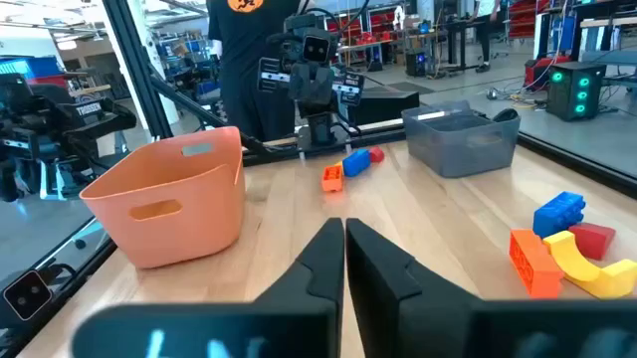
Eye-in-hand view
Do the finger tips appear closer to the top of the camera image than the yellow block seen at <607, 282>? yes
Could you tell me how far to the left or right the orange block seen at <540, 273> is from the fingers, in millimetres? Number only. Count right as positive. +178
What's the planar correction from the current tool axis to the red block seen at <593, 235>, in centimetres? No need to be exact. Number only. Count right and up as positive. +26, -11
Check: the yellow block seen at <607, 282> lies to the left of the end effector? no
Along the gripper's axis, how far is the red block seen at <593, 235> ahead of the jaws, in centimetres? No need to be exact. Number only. 17
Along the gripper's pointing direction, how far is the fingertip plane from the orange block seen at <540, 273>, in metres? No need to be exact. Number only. 0.13
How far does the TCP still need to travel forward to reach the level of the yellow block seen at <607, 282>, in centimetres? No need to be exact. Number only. 12
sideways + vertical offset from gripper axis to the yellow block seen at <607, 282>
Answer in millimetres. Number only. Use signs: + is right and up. +226, -117
